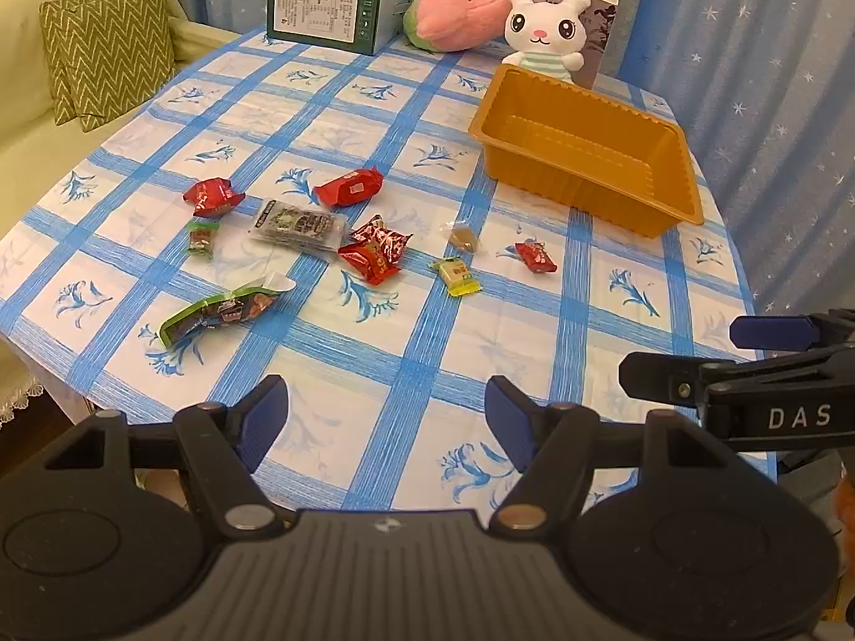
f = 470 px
Leave the leftmost of the two items and take the other. Which one gets taken, the pink plush near (x=461, y=17) or the grey packet near (x=297, y=223)? -> the pink plush
In a copy of this image mirrored top-to-bottom, is the pink plush near (x=461, y=17) to the left or right of the long green packet near (x=218, y=310)? -> right
Suppose one were moved onto the camera's line of sight to the other, both keeping their distances. Which of the pink plush near (x=461, y=17) or the grey packet near (x=297, y=223) would be blocked? -> the pink plush
If this photo were mirrored left to right, would the grey packet near (x=297, y=223) end up on the right half? -> yes
